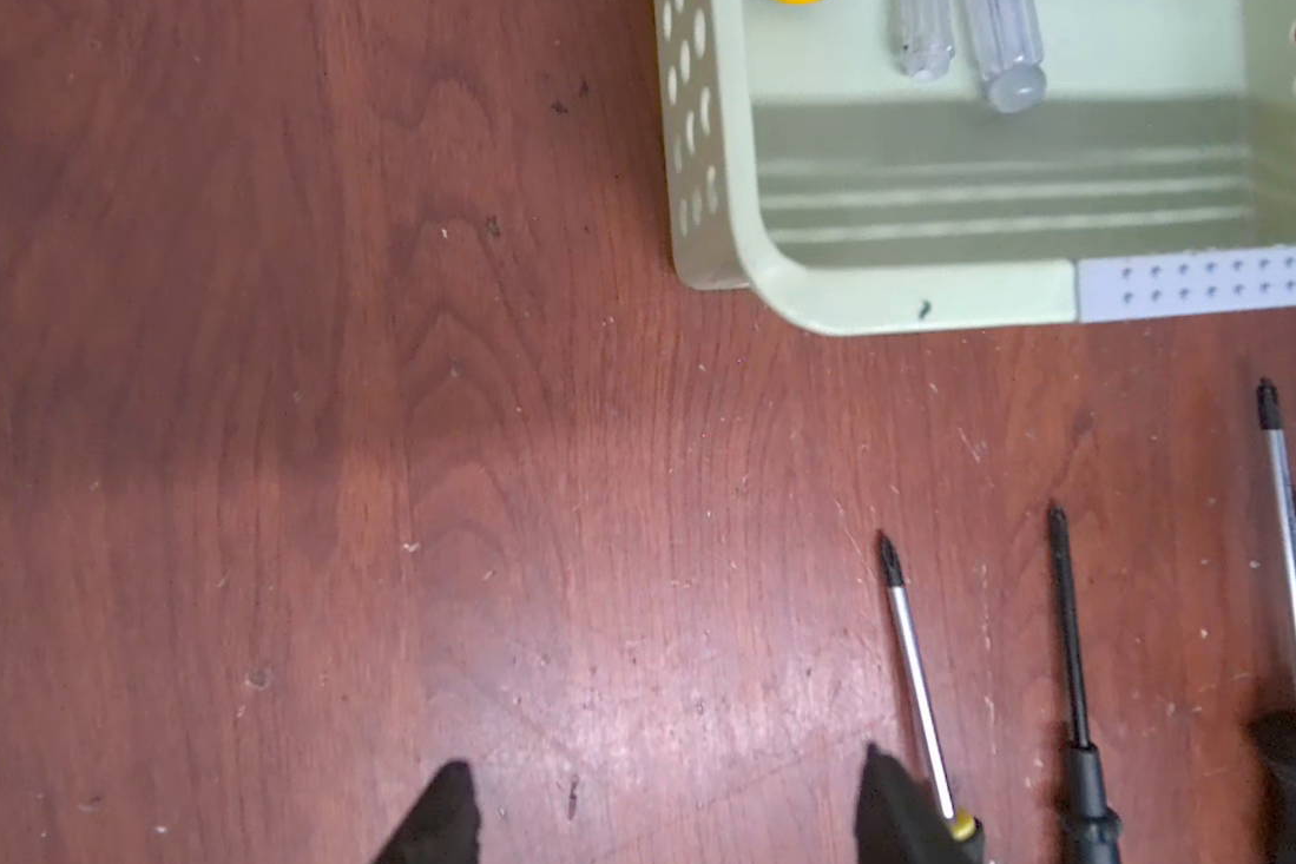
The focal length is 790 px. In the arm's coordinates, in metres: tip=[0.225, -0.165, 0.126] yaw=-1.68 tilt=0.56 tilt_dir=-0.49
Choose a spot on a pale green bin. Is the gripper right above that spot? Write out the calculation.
Pale green bin: pixel (909, 297)
Where the gripper would land: (579, 551)
Gap right in the picture ≈ 0.049 m
Gap up in the picture ≈ 0.057 m
Picture right, in the arm's axes = (cos(yaw), sin(yaw)) = (cos(-1.68), sin(-1.68)) = (-0.109, -0.994)
Picture up, in the arm's axes = (-sin(yaw), cos(yaw)) = (0.994, -0.109)
Move = gap right · picture right + gap up · picture up = 0.049 · (-0.109, -0.994) + 0.057 · (0.994, -0.109) = (0.051, -0.055) m
Target = tip + move = (0.225, -0.165) + (0.051, -0.055) = (0.276, -0.220) m
Distance to move = √(0.051² + (-0.055)²) = 0.075 m
Lined up (within 0.02 m)? 0.075 ≥ 0.02, so no
